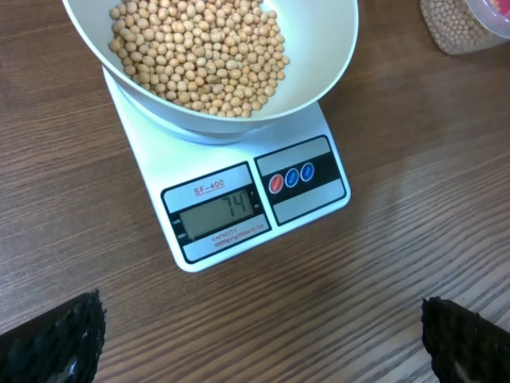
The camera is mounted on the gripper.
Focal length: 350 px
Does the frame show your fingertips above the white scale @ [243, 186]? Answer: no
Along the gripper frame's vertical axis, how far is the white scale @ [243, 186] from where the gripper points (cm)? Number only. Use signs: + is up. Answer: -3.7
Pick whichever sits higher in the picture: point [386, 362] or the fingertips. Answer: the fingertips
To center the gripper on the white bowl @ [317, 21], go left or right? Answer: right
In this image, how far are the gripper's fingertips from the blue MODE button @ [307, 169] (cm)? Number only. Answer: 19.1
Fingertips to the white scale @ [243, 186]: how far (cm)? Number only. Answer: 16.8
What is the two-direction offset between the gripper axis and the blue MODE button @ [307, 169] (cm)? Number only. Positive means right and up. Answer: 2.9, -3.4
